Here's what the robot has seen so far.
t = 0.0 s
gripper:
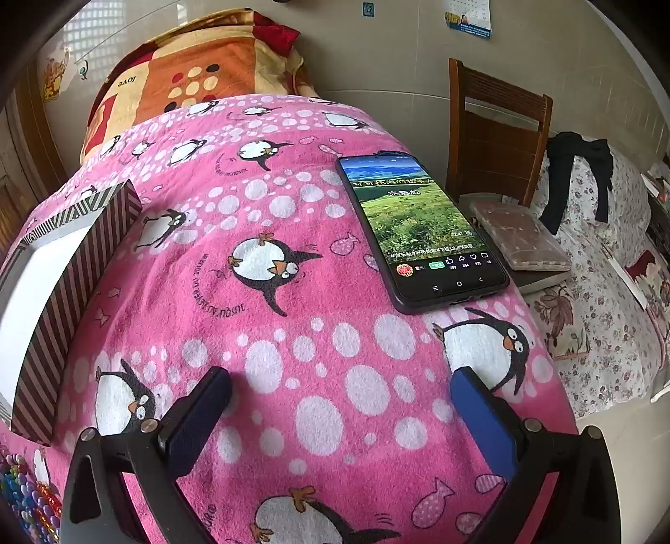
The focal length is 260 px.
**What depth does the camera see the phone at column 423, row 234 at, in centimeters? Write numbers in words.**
fourteen centimetres

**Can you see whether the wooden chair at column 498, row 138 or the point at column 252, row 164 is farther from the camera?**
the wooden chair at column 498, row 138

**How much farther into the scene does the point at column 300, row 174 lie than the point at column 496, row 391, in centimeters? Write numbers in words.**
nine centimetres

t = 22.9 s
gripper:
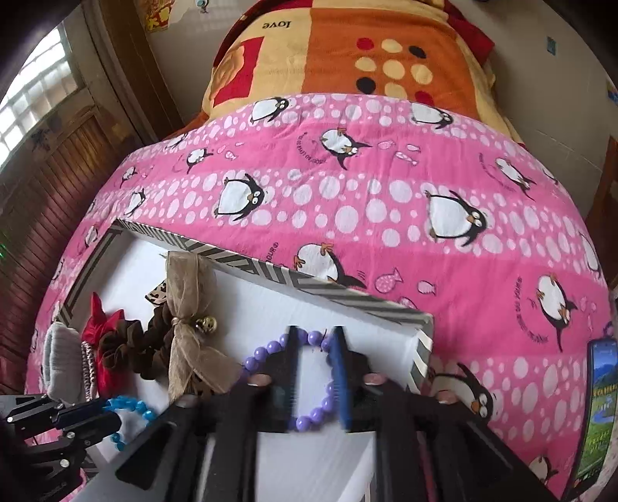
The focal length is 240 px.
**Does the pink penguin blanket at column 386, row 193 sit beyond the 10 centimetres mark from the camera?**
yes

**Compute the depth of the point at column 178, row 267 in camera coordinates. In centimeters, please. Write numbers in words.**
fifteen centimetres

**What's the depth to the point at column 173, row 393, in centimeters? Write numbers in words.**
eleven centimetres

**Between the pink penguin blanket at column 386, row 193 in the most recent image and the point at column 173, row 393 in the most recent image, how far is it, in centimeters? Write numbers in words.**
twenty-one centimetres

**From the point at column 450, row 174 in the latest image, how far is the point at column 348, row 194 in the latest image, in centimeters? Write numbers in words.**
ten centimetres

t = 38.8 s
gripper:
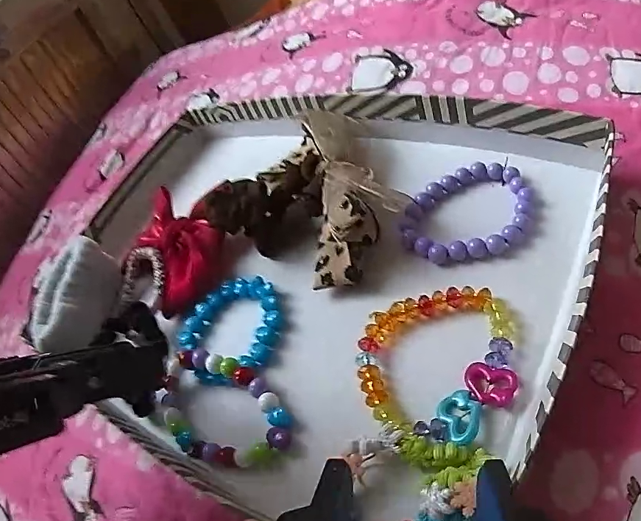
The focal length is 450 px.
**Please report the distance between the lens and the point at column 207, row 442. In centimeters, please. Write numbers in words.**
twenty centimetres

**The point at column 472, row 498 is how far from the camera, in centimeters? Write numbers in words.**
thirteen centimetres

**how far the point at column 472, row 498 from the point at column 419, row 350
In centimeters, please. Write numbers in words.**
seven centimetres

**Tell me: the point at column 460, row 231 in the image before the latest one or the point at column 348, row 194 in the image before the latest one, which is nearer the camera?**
the point at column 460, row 231 in the image before the latest one

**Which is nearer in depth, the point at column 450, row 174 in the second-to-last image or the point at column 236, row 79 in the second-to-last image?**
the point at column 450, row 174 in the second-to-last image

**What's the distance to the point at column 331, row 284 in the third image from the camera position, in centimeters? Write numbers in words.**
twenty-two centimetres

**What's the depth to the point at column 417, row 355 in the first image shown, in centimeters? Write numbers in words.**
eleven centimetres

